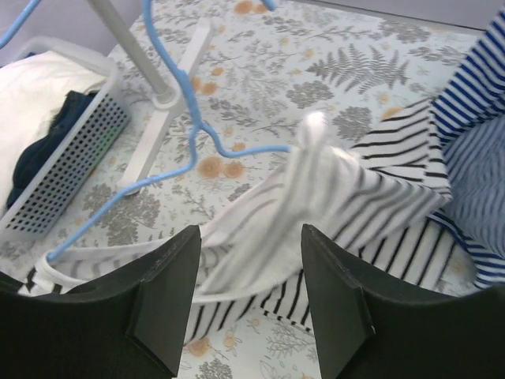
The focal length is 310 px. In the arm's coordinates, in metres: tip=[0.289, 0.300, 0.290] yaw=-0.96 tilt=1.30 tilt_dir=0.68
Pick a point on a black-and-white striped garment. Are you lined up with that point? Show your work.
Black-and-white striped garment: at (405, 165)
Where the gripper would land if it went straight down: (308, 293)
Gap right in the picture ≈ 0.127 m
Gap up in the picture ≈ 0.129 m
Picture right, in the arm's axes = (cos(yaw), sin(yaw)) = (cos(-0.96), sin(-0.96)) = (0.574, -0.819)
Picture up, in the arm's axes = (-sin(yaw), cos(yaw)) = (0.819, 0.574)
Move = gap right * picture right + gap up * picture up = 0.127 * (0.574, -0.819) + 0.129 * (0.819, 0.574) = (0.179, -0.030) m
Goal = tip + move = (0.289, 0.300) + (0.179, -0.030) = (0.468, 0.270) m
Length of the move = sqrt(0.179^2 + (-0.030)^2) = 0.181 m
Lined up (within 0.02 m)? 0.181 >= 0.02, so no
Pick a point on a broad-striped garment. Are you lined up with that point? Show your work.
Broad-striped garment: at (469, 108)
Where the gripper would land if it went straight down: (308, 293)
Gap right in the picture ≈ 0.204 m
Gap up in the picture ≈ 0.189 m
Picture right, in the arm's axes = (cos(yaw), sin(yaw)) = (cos(-0.96), sin(-0.96)) = (0.574, -0.819)
Picture up, in the arm's axes = (-sin(yaw), cos(yaw)) = (0.819, 0.574)
Move = gap right * picture right + gap up * picture up = 0.204 * (0.574, -0.819) + 0.189 * (0.819, 0.574) = (0.272, -0.059) m
Goal = tip + move = (0.289, 0.300) + (0.272, -0.059) = (0.561, 0.241) m
Length of the move = sqrt(0.272^2 + (-0.059)^2) = 0.278 m
Lined up (within 0.02 m)? 0.278 >= 0.02, so no
